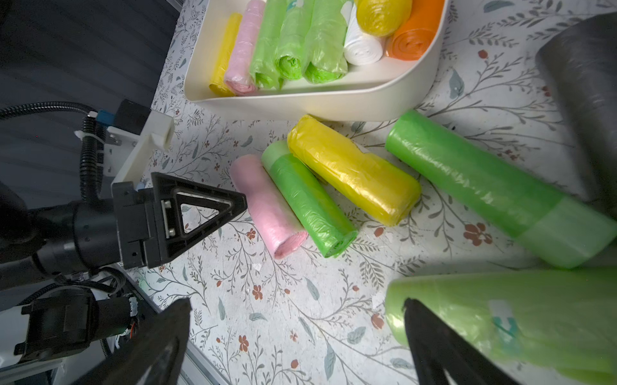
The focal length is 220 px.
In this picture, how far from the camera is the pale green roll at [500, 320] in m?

0.13 m

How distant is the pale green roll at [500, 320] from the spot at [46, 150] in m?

0.83 m

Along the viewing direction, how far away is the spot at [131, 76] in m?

0.61 m

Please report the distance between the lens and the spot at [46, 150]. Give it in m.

0.51 m

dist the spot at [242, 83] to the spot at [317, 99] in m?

0.17 m

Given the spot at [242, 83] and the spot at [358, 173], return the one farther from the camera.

the spot at [242, 83]

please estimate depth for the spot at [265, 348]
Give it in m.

0.27 m

